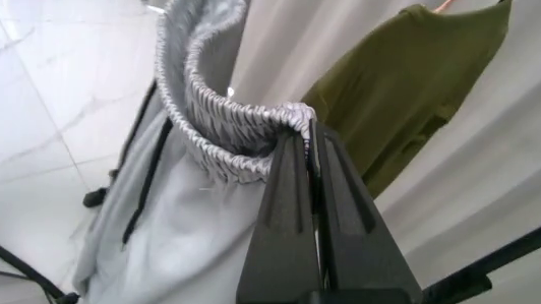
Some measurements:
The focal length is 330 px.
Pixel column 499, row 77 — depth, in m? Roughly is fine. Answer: 0.90
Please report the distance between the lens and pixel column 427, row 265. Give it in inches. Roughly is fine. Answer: 47
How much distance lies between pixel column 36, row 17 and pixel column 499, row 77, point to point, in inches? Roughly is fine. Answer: 71
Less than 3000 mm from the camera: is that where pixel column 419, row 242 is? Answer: Yes
